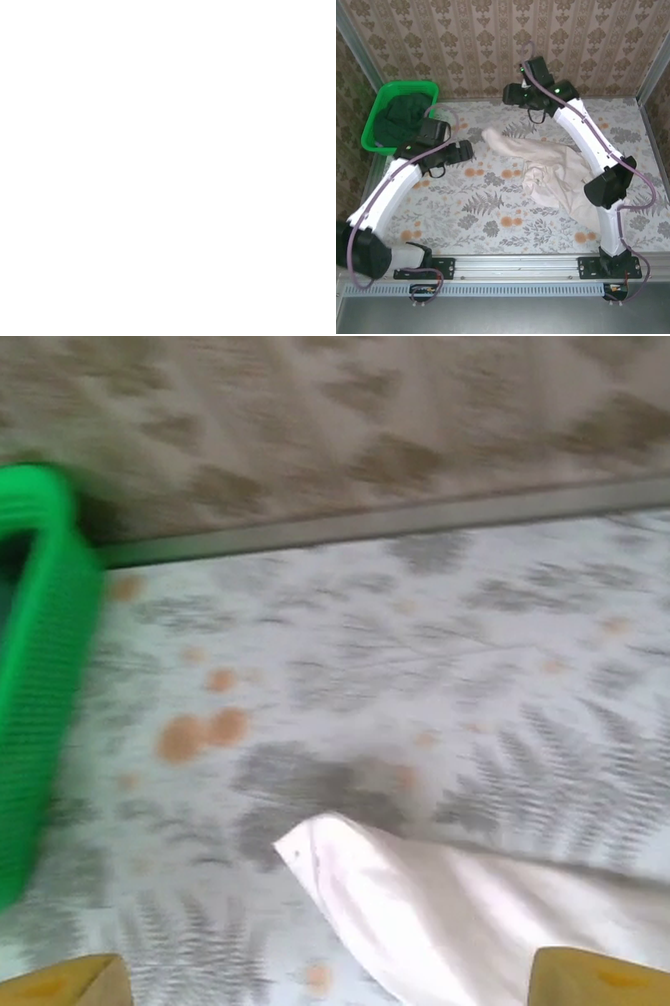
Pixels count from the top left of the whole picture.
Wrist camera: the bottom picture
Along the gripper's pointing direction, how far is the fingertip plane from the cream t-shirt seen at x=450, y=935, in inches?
around 7.5 in

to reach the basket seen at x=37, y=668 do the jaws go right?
no

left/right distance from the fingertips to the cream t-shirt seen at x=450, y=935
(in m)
right 0.067 m

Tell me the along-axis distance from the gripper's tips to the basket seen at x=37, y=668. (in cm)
around 37.5 cm

